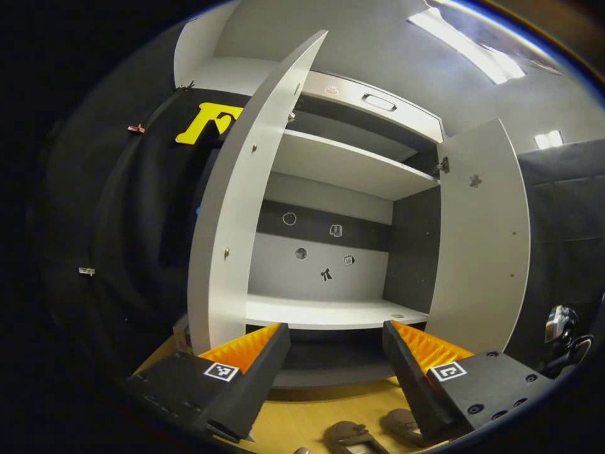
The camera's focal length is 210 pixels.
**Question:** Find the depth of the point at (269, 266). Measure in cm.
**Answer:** 63.9 centimetres

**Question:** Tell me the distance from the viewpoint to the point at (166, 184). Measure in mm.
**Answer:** 741 millimetres

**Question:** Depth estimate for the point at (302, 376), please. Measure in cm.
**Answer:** 38.5 centimetres

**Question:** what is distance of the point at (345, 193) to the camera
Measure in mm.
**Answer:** 715 millimetres

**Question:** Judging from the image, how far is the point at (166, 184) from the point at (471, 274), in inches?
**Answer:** 44.6 inches

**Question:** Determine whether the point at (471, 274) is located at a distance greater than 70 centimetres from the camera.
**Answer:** no

